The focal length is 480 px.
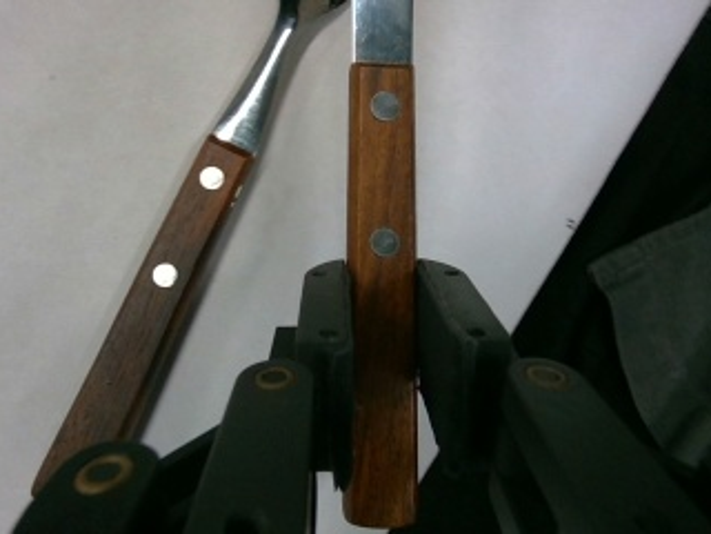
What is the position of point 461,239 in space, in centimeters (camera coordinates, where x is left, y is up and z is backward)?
(-3.0, 0.8, -14.0)

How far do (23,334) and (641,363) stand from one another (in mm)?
219

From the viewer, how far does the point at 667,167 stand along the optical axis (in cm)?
21.4

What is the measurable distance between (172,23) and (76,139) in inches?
1.61

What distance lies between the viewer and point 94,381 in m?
0.118

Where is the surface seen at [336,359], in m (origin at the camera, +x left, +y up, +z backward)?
(0.003, -0.013, -0.069)

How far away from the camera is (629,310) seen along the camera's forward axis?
199mm

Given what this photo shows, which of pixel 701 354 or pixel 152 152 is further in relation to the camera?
pixel 701 354

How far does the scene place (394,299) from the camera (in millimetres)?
92

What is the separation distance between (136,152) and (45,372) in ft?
0.205

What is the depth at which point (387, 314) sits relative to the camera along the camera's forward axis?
0.302 ft

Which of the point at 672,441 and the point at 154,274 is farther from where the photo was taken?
the point at 672,441

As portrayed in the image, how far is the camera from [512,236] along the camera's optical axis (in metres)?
0.143

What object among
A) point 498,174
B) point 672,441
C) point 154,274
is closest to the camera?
point 154,274

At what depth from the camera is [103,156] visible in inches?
4.98

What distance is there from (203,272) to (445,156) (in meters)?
0.075

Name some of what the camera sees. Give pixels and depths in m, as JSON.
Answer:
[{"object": "wood-handled steel knife", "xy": [383, 290], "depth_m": 0.092}, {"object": "wood-handled fork", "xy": [172, 301], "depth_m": 0.120}]

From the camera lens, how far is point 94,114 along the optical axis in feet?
0.415
